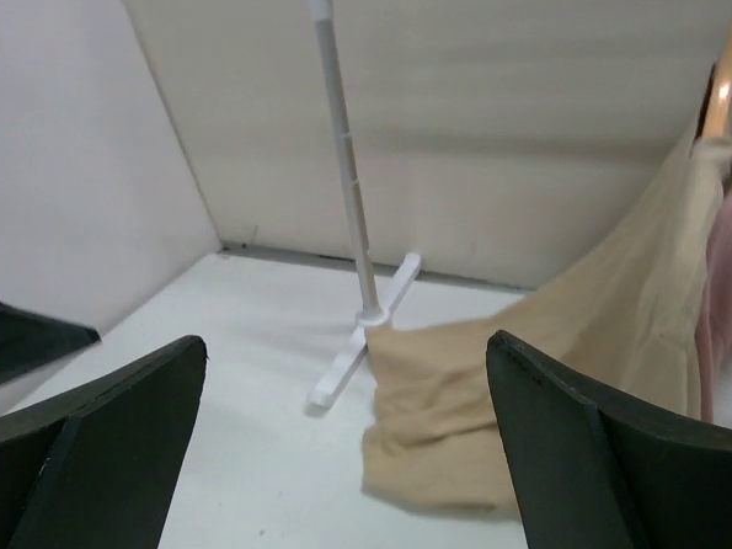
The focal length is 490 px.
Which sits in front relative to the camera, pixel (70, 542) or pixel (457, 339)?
pixel (70, 542)
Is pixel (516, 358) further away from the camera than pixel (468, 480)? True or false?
false
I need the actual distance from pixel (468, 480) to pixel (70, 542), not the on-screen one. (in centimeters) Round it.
51 cm
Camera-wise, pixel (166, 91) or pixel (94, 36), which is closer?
pixel (94, 36)
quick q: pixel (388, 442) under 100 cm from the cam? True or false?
true
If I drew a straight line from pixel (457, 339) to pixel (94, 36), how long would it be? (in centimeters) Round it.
81 cm
